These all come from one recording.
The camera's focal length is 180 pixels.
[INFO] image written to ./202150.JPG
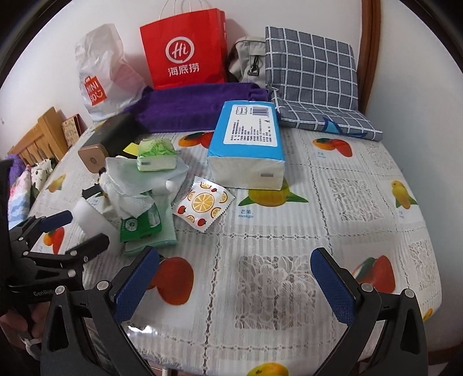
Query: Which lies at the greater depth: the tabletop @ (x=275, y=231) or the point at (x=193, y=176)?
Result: point at (x=193, y=176)
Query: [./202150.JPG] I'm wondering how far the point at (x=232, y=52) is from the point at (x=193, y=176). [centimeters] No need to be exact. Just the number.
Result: 44
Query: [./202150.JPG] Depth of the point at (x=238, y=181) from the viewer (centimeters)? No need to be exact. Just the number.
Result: 23
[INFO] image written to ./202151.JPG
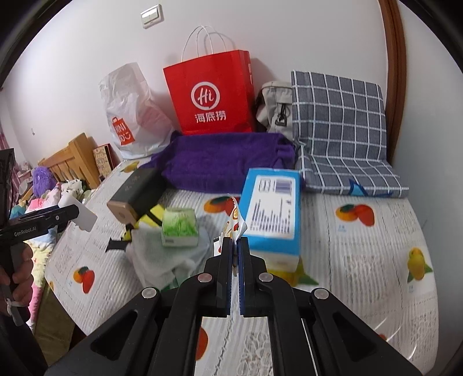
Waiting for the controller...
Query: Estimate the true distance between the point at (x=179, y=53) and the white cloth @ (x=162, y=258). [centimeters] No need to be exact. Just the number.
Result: 62
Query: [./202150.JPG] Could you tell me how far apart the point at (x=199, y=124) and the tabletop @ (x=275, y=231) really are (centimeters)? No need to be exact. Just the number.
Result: 25
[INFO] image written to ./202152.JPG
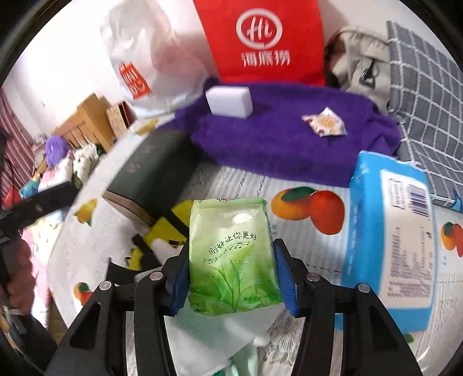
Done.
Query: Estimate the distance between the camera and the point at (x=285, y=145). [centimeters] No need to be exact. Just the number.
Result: 23
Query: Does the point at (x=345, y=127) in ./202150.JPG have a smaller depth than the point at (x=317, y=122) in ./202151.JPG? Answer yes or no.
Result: Yes
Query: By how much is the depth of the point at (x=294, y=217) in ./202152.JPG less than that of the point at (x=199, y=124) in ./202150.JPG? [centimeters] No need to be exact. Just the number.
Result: 14
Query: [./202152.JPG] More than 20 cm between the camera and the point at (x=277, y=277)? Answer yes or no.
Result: No
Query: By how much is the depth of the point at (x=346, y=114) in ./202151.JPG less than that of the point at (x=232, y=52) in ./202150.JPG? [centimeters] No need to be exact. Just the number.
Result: 8
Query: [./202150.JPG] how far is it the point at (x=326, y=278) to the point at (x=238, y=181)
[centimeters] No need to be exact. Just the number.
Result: 16
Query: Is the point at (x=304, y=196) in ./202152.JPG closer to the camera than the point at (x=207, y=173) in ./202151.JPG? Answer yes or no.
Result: Yes
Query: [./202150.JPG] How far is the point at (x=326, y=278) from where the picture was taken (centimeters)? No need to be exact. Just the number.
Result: 8
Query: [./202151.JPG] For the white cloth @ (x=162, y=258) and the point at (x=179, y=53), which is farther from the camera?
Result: point at (x=179, y=53)
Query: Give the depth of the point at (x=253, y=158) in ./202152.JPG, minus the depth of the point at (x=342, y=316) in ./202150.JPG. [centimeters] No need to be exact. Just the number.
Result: 15
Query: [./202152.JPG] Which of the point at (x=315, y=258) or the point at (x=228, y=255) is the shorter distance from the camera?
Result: point at (x=228, y=255)
